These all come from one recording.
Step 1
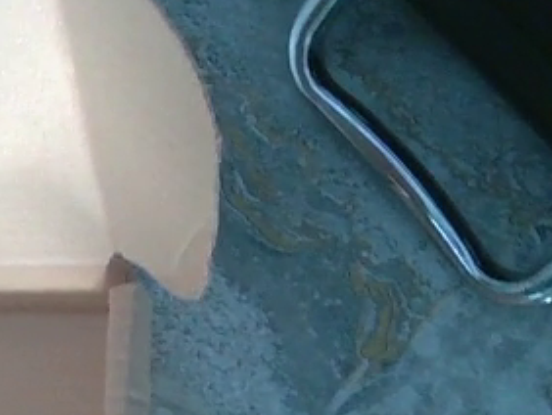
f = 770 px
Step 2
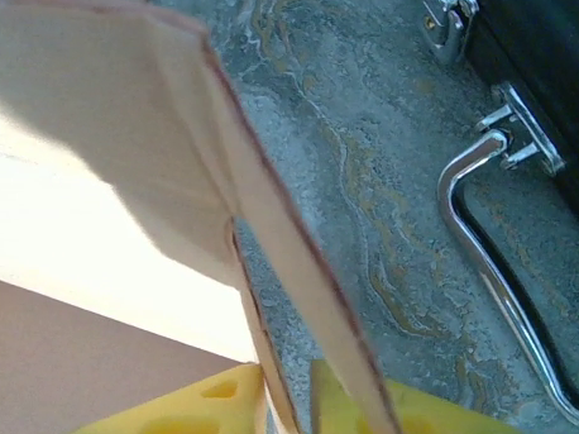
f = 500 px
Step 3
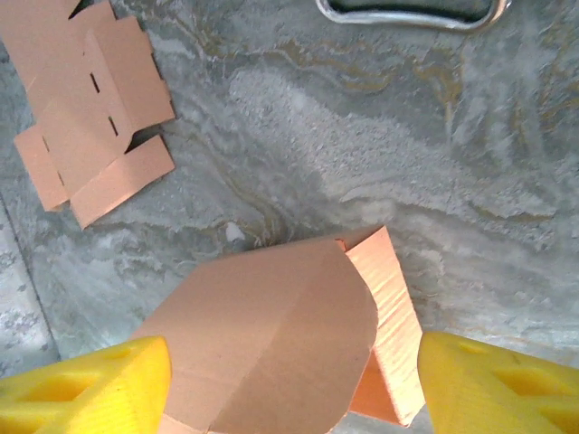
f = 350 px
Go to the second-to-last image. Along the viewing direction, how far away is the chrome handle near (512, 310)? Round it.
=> 17 cm
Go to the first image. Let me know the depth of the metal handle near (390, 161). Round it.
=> 22 cm
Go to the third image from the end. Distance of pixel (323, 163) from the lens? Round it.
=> 23 cm
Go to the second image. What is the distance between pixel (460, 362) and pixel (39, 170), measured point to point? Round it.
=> 15 cm
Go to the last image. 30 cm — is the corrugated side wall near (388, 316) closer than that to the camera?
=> Yes
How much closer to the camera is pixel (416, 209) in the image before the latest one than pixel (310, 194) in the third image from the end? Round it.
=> 3 cm
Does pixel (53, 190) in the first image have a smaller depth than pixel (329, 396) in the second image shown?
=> No
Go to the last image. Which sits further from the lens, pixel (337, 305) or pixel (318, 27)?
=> Pixel (318, 27)
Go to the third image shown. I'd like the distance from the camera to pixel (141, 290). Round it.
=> 42 cm
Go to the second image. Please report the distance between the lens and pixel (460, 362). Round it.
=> 18 cm
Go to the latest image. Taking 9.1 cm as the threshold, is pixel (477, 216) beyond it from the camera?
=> Yes
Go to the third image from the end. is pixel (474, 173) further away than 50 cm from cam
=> No
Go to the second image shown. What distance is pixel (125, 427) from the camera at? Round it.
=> 7 cm
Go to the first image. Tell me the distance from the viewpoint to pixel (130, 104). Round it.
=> 14 cm
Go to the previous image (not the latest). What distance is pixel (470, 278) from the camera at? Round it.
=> 19 cm
